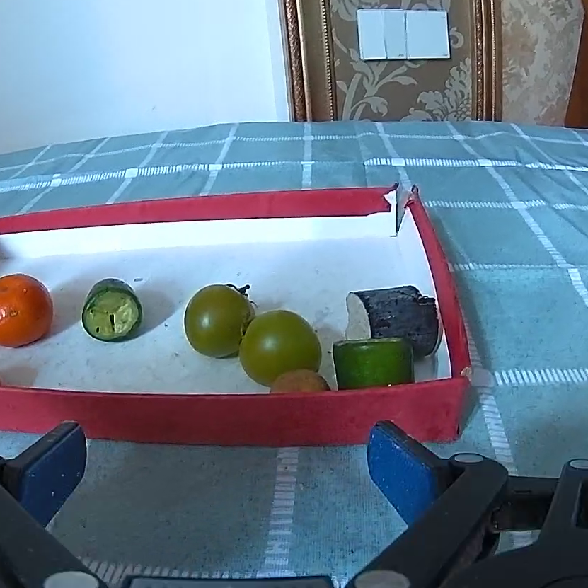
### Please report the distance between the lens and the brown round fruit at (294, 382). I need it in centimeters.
20.5

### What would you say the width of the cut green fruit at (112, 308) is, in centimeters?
3.2

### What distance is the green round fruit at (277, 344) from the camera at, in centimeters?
22.3

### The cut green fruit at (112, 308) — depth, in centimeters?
27.4

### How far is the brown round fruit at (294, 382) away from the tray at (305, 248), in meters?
0.155

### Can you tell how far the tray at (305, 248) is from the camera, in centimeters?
34.3

